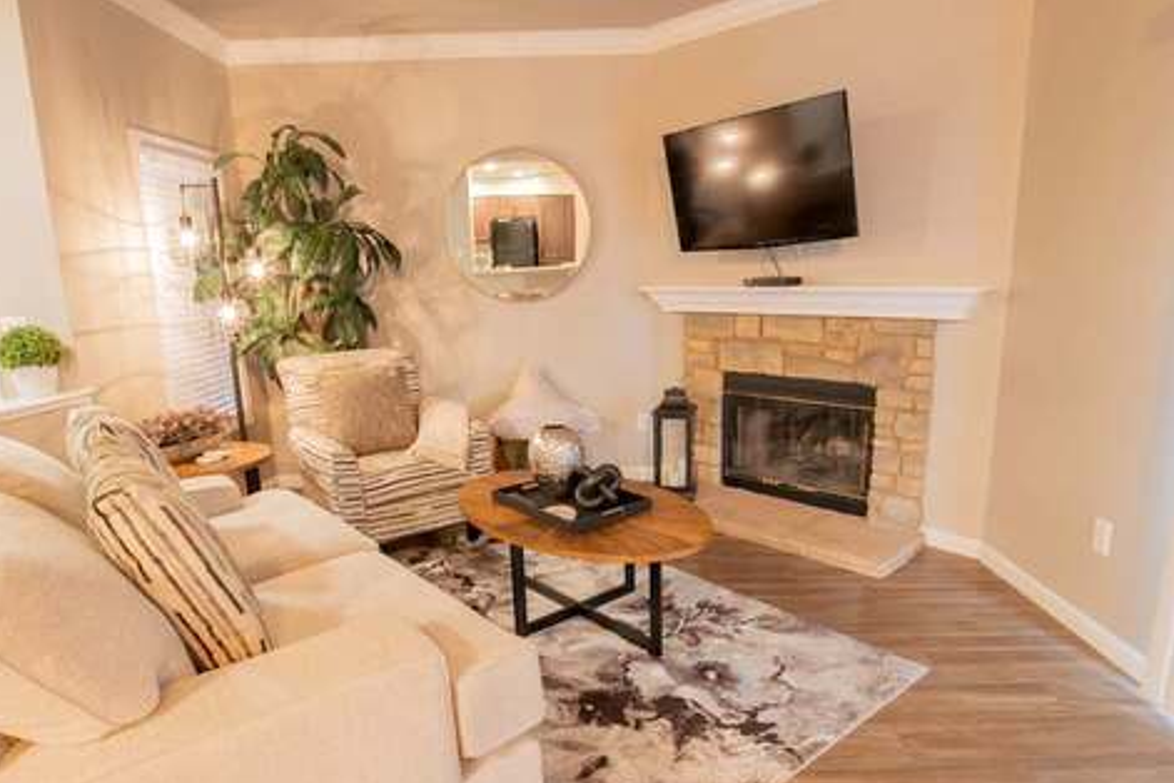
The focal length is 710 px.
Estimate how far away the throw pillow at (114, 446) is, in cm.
186.8
